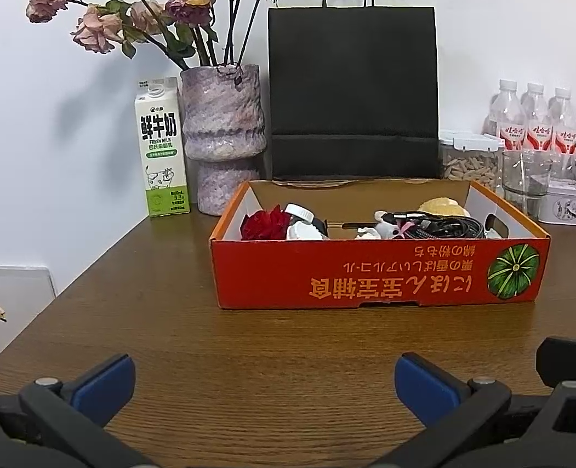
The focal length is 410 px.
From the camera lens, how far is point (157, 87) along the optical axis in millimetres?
622

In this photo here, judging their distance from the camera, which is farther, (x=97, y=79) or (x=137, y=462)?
(x=97, y=79)

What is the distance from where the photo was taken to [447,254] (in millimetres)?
345

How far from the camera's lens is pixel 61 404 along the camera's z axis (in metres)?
0.08

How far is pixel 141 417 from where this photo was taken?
249mm

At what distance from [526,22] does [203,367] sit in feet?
2.50

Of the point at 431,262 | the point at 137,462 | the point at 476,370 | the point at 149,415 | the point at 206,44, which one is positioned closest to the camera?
the point at 137,462

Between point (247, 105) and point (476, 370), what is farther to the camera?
point (247, 105)

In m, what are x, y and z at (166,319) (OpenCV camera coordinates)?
(-0.114, 0.081, 0.370)

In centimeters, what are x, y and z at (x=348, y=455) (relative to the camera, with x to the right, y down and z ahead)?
(3.8, 13.1, 21.7)

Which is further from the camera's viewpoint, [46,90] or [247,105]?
[46,90]

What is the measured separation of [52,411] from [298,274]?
0.29m

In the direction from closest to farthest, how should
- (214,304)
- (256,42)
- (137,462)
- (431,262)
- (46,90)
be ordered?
(137,462) → (431,262) → (214,304) → (256,42) → (46,90)

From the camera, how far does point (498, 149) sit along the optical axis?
576 millimetres

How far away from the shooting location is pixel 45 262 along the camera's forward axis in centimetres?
86.1

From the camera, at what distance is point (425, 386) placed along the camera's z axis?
0.12m

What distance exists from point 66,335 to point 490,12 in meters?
0.80

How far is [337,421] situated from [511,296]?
0.23 m

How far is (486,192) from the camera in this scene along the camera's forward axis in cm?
49.3

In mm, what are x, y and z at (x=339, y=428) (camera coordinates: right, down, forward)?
(34, 123, 239)

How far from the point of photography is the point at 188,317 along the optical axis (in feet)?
1.23

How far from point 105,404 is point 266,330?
244 mm

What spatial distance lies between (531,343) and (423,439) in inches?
11.87
